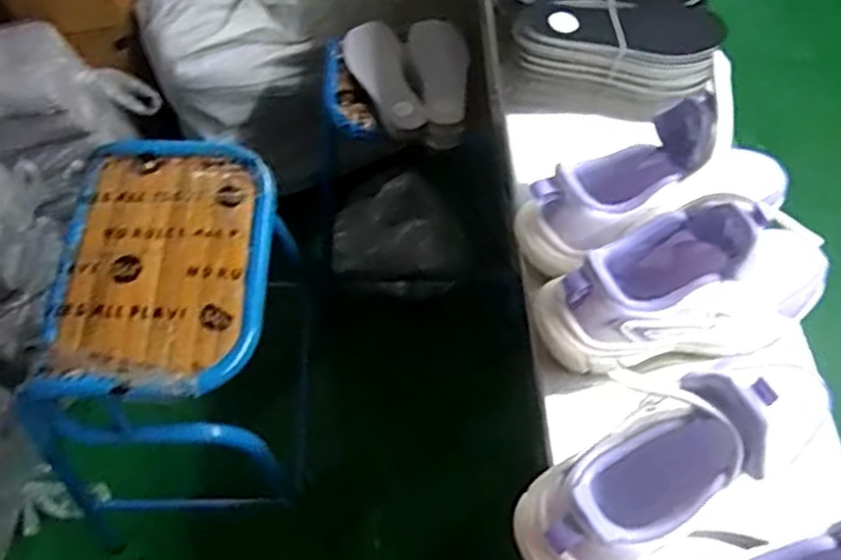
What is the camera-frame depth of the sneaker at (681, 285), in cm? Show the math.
Edges: (534, 302), (828, 259)
Real span across the view ≈ 23.1 cm
Span in pixels = sqrt((828 - 534)^2 + (302 - 259)^2) = 297 px
Focal length ≈ 720 px
Distance from the camera = focal length * real span / span in pixels = 720 * 23.1 / 297 = 56.0 cm
